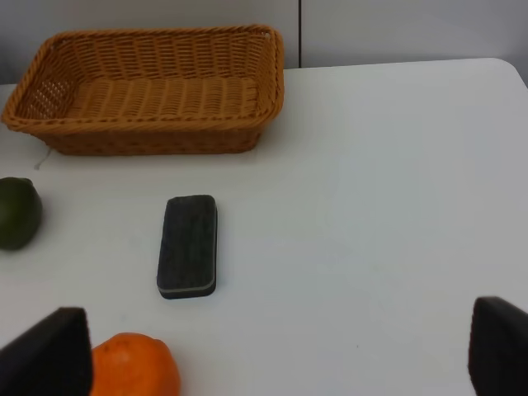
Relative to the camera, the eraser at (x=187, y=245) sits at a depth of 18 inches.
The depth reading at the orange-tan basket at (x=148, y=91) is 25 inches.
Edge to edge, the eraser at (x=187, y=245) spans 2 inches.
